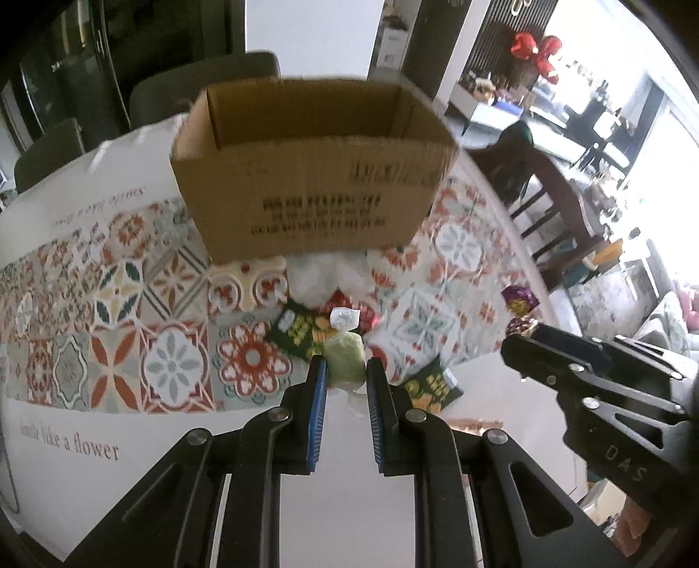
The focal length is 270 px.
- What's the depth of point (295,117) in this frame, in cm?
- 26.0 centimetres.
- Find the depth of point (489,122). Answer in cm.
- 167.7 centimetres.
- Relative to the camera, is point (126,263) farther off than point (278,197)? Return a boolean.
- True
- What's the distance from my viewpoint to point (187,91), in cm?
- 38.5 centimetres.
